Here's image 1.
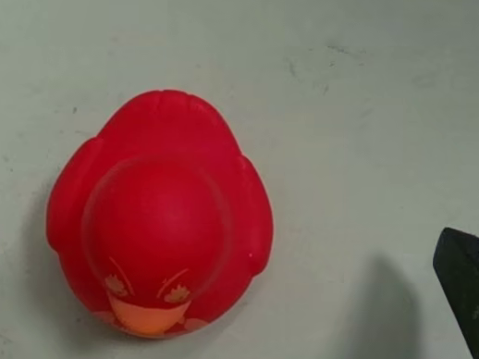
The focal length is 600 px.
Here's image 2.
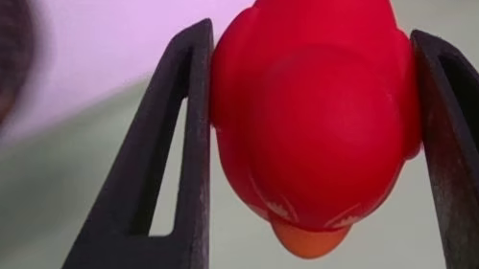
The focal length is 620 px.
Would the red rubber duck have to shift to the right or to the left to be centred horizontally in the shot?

Left.

